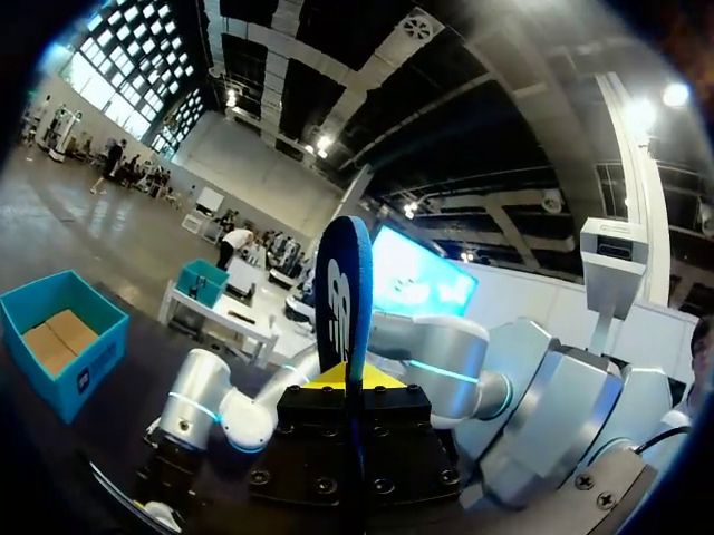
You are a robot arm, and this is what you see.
[request] Of the two, pixel [486, 202] and pixel [244, 159], which is closest to the camera?
[reply] pixel [486, 202]
[request] Is pixel [190, 221] less than 8ft from the camera? Reply YES or NO.
[reply] NO.
[request] Pixel [183, 183] closer than 40ft to the lens? Reply YES or NO.
[reply] YES.
